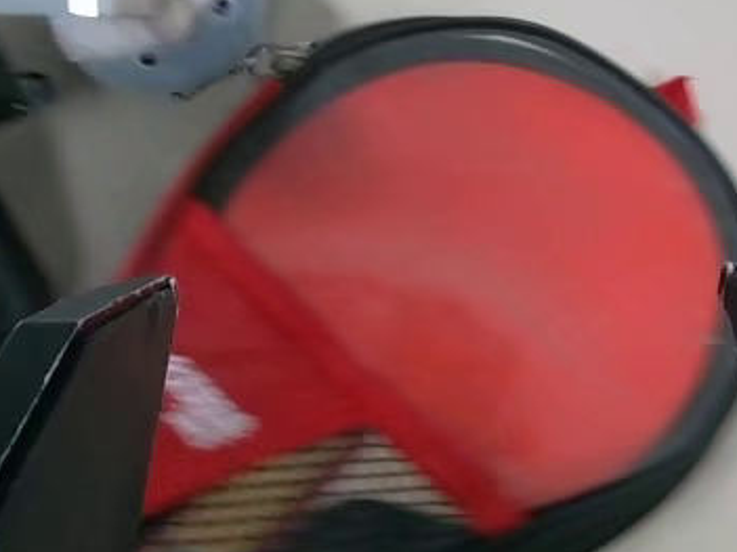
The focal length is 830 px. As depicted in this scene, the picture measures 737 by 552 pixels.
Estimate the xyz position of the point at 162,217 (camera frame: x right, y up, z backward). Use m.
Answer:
(-0.061, 0.017, -0.243)

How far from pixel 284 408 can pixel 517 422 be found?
6.6 cm

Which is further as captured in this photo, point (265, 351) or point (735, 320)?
point (265, 351)

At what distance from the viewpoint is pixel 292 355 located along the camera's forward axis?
22.9 cm

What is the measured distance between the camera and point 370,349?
23.9cm

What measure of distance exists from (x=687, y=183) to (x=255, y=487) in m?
0.17

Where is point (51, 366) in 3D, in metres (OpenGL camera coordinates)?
(-0.027, -0.008, -0.071)

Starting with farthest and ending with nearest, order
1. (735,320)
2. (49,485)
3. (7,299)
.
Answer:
(7,299) > (735,320) > (49,485)

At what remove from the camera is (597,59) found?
29.3 cm

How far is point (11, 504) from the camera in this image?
0.06 m

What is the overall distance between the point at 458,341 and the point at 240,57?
11.6 centimetres

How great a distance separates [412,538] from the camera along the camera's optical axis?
215 mm

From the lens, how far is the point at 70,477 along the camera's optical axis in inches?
2.81

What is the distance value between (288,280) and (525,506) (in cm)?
9.0

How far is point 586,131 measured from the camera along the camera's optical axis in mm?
280

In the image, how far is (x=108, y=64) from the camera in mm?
232

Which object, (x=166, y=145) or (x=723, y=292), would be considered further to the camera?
(x=166, y=145)

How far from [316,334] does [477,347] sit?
0.05 metres

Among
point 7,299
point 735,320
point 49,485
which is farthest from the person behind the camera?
point 7,299

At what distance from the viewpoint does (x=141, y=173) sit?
26.1cm

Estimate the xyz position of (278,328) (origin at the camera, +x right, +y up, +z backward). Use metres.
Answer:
(-0.025, -0.014, -0.231)

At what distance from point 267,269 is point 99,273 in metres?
0.05

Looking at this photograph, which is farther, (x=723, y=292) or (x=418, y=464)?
(x=418, y=464)
